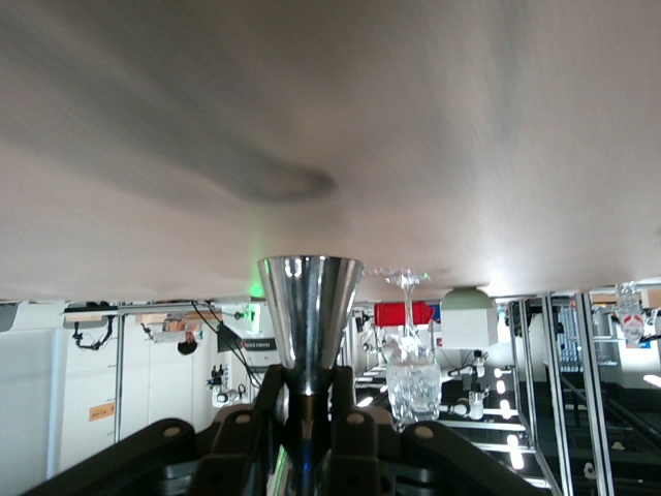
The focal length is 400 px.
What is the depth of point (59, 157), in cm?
11.3
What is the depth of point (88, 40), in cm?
6.6
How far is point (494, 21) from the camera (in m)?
0.065
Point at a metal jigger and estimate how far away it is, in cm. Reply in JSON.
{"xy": [308, 288], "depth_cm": 13.6}
